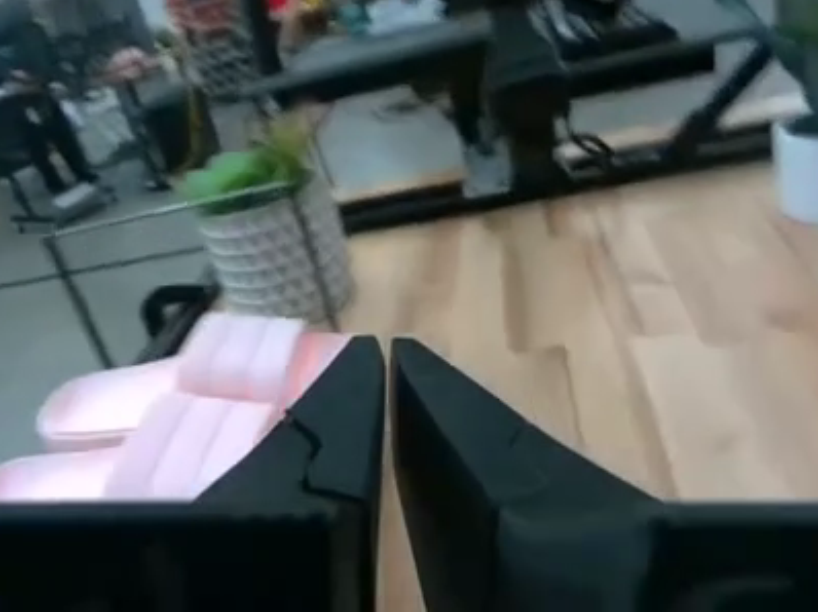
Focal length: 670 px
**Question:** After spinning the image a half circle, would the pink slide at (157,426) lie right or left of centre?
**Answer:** Right.

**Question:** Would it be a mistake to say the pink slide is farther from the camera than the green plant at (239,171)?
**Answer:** Yes.

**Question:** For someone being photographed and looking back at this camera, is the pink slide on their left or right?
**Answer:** Right.

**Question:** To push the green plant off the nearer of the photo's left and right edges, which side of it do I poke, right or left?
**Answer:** Right.

